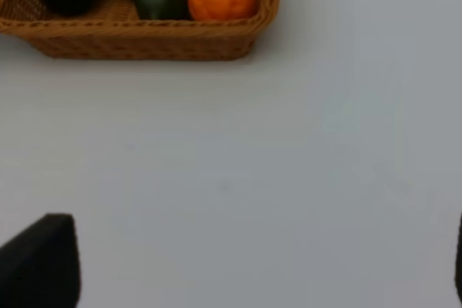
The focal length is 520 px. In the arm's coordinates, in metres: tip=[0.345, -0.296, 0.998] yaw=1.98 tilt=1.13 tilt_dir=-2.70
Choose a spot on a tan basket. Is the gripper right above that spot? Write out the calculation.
Tan basket: at (110, 33)
Going straight down, the gripper lands: below the image
Gap right in the image ≈ -0.142 m
Gap up in the image ≈ 0.326 m
Image right, in the arm's axes = (cos(yaw), sin(yaw)) = (cos(1.98), sin(1.98)) = (-0.398, 0.917)
Image up, in the arm's axes = (-sin(yaw), cos(yaw)) = (-0.917, -0.398)
Move = gap right × image right + gap up × image up = -0.142 × (-0.398, 0.917) + 0.326 × (-0.917, -0.398) = (-0.242, -0.260) m
New position = tip + move = (0.345, -0.296) + (-0.242, -0.260) = (0.103, -0.556) m
Length of the move = √((-0.242)² + (-0.260)²) = 0.355 m
Lined up (within 0.02 m)? 0.355 ≥ 0.02, so no
